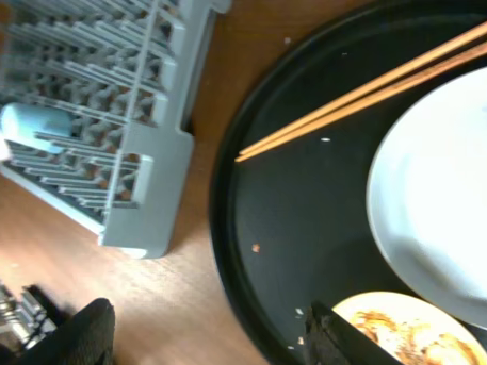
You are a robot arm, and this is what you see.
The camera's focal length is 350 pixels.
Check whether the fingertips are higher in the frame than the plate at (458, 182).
no
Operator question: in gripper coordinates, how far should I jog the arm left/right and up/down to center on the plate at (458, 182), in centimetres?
19.6 centimetres to the right, 3.4 centimetres down
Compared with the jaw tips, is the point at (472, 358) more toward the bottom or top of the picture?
bottom
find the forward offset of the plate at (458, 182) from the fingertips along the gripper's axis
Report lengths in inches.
6.9 inches
